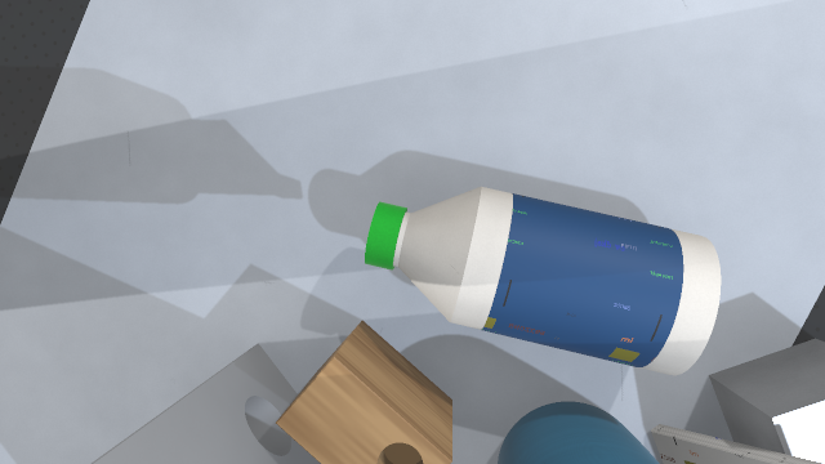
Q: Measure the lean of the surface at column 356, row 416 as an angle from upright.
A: 90 deg
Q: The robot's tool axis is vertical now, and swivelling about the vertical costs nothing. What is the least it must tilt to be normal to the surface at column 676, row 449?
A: 61 deg
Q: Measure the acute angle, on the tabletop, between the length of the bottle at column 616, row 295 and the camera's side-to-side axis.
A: 13 deg
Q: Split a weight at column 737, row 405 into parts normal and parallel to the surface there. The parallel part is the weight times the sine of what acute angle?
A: 90 deg
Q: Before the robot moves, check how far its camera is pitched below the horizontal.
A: 85 deg
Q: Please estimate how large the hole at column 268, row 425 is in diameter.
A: 3.1 cm
